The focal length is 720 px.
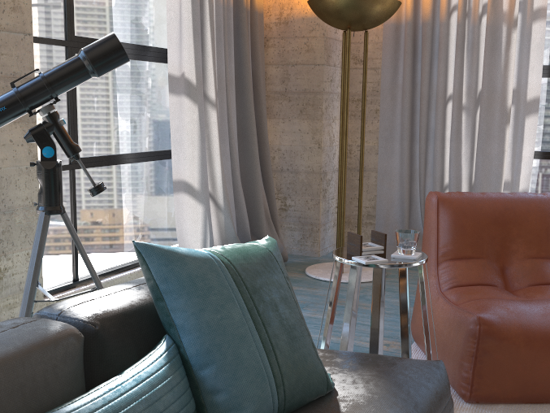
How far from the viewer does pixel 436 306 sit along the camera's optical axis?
3.20m

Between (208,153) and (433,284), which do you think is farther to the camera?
(208,153)

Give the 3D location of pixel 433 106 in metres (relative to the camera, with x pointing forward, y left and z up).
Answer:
(5.39, -1.19, 0.75)

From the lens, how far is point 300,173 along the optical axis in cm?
551

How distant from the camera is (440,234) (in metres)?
3.34

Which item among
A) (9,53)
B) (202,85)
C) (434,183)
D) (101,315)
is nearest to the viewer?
(101,315)

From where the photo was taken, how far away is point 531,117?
5044mm

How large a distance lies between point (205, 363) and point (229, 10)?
351 centimetres

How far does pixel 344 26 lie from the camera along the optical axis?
4681mm

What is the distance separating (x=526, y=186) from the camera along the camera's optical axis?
509cm

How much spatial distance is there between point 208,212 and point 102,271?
30.2 inches

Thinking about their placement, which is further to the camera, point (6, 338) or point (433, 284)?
point (433, 284)

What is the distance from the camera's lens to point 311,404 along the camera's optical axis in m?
1.84

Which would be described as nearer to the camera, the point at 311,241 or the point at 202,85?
the point at 202,85

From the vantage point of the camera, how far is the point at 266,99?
556 cm

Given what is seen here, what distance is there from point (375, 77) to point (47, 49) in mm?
2847

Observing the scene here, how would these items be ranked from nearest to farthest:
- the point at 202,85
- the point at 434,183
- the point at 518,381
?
the point at 518,381 → the point at 202,85 → the point at 434,183

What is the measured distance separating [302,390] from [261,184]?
320cm

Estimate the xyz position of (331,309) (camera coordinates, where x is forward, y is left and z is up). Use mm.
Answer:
(2654, -208, -381)

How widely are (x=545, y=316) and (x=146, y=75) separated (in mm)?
2686

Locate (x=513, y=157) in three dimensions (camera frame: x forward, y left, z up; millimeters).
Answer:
(5165, -1725, 357)

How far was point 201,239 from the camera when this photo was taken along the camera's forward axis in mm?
4558

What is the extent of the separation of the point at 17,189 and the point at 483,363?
2215 millimetres
